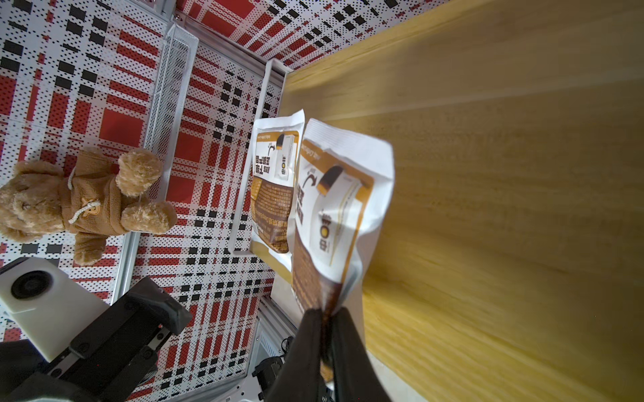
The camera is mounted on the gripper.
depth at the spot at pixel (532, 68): 0.101 meters
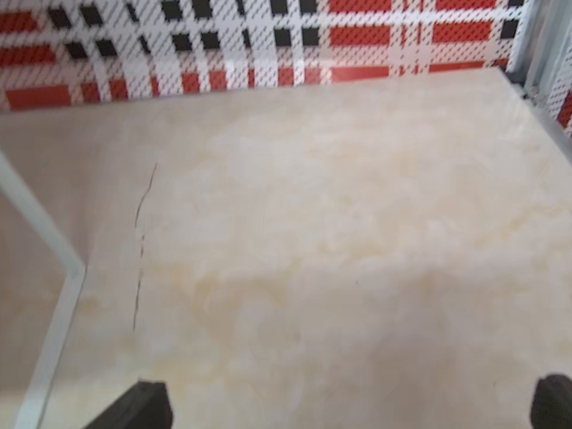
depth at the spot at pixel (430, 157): 0.339 meters
